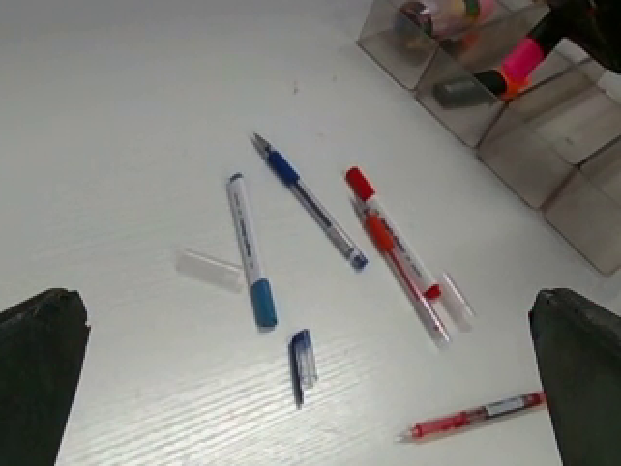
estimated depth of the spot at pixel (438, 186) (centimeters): 61.2
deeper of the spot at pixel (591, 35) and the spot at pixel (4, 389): spot at pixel (591, 35)
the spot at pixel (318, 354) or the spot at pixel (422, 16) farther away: spot at pixel (422, 16)
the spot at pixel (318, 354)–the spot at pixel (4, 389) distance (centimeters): 37.3
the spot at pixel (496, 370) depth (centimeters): 51.7
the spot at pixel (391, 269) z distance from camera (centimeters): 54.3
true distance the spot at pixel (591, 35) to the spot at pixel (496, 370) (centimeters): 26.9
